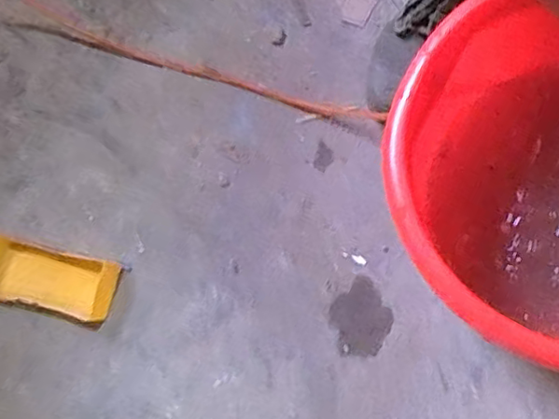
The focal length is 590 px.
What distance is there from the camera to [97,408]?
0.710m

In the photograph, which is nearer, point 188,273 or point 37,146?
point 188,273

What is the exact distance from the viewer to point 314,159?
2.413 ft

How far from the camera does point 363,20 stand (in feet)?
2.571

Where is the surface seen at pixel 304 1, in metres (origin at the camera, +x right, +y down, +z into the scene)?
(0.039, -0.283, 0.815)

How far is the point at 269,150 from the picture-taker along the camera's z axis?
754 millimetres

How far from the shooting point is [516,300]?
0.436 meters

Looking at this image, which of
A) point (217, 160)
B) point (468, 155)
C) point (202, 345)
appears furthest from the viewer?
point (217, 160)

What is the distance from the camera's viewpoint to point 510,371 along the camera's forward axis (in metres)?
0.594

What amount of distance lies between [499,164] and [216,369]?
38.2 cm

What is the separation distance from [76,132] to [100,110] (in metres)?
0.040

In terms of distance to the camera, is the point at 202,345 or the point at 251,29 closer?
the point at 202,345

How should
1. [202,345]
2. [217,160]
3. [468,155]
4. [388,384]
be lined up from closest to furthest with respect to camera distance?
[468,155], [388,384], [202,345], [217,160]

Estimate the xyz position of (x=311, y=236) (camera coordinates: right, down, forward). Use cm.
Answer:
(4.2, 3.1, 70.2)

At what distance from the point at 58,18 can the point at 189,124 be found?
27.2 centimetres

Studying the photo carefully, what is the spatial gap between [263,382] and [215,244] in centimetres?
16.8

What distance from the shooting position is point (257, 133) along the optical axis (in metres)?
0.767

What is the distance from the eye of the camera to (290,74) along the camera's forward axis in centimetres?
78.2

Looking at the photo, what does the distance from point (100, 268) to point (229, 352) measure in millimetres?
171

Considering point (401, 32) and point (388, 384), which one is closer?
point (388, 384)

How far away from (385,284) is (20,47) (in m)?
0.598

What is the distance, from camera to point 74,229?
0.780 metres

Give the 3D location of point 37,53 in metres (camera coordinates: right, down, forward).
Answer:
(-0.304, -0.209, 0.895)
